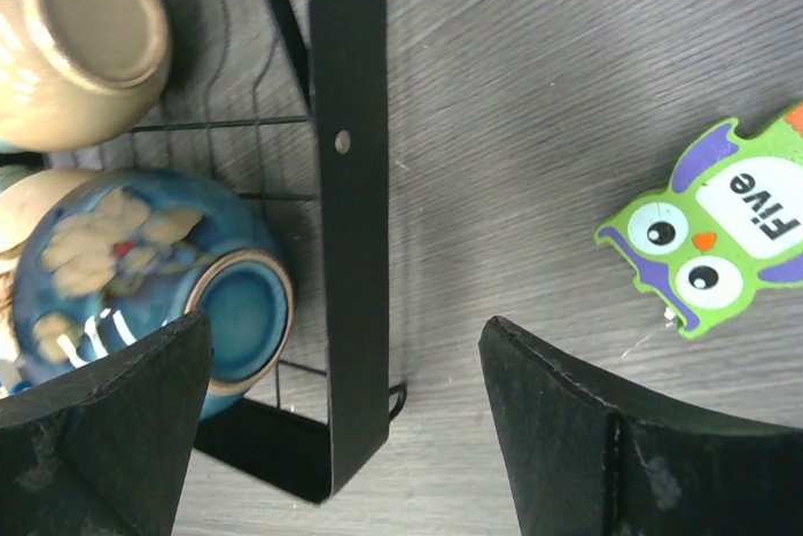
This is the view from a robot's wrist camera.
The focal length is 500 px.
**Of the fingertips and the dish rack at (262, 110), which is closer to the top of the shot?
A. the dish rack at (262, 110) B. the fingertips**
A. the dish rack at (262, 110)

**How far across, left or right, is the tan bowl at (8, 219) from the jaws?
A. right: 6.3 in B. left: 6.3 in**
B. left: 6.3 in

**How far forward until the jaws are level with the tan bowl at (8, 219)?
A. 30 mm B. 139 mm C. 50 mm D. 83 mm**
D. 83 mm

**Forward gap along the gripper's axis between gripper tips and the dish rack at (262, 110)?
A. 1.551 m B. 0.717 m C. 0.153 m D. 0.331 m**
C. 0.153 m

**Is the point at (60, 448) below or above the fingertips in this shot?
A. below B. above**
A. below

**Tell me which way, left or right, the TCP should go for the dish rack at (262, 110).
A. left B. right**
A. left

